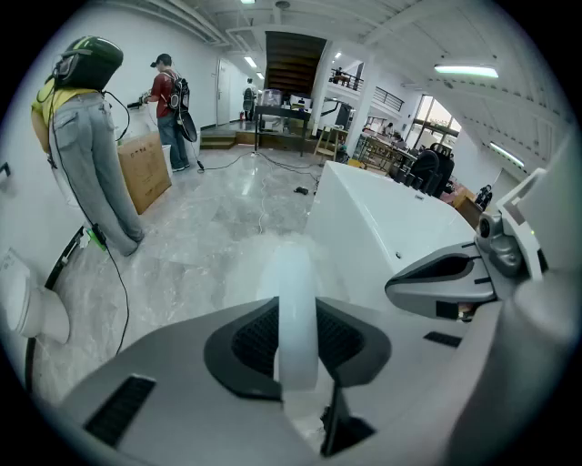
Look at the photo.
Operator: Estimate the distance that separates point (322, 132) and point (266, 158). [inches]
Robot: approx 42.0 inches
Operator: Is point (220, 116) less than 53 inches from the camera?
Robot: Nope.
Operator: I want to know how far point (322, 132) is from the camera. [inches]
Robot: The depth is 80.1 inches.
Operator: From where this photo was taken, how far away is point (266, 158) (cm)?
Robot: 218.5 centimetres from the camera.
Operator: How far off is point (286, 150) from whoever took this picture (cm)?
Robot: It's roughly 279.1 centimetres from the lens.
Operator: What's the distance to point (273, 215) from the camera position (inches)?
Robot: Around 45.5 inches.
